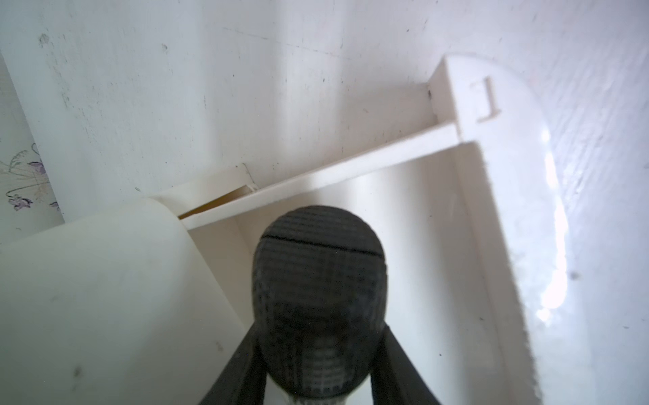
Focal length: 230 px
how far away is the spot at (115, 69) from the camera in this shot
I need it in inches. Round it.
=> ~8 in
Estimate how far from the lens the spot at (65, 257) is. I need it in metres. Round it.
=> ~0.07 m
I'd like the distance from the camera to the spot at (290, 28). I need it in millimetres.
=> ~136 mm
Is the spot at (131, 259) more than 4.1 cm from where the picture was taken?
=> Yes
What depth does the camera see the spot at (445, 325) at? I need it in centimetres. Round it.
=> ~16 cm
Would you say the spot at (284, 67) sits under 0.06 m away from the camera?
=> No
